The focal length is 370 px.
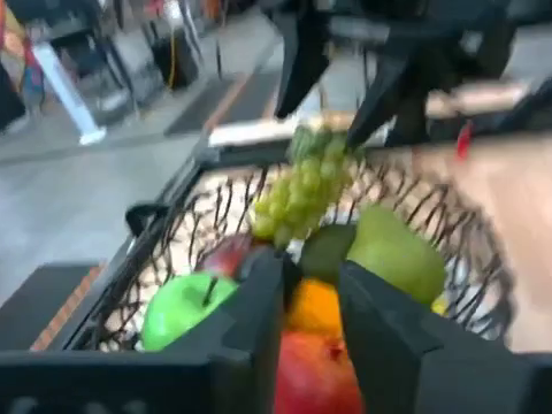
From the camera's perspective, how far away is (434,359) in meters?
0.06

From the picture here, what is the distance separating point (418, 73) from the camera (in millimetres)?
239

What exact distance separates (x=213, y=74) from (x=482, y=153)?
4286 mm

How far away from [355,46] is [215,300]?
0.20 meters

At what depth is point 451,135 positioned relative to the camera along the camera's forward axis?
1.755 ft

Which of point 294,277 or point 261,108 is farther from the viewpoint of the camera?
point 261,108

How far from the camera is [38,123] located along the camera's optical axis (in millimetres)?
4584

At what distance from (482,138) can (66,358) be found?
0.59 metres

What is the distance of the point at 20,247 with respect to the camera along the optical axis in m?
2.39

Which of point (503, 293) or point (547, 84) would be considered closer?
point (503, 293)

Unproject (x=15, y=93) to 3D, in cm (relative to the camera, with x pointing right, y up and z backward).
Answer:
(-310.1, 134.8, -441.2)

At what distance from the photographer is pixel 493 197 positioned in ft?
1.42

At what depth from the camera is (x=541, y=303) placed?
0.32m

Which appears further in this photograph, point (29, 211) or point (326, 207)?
point (29, 211)

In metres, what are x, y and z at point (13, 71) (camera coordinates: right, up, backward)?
(-3.074, 1.580, -4.336)

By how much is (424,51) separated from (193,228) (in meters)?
0.40

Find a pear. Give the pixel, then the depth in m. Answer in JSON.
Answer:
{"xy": [395, 251], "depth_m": 0.286}

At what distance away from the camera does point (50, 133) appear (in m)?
4.14
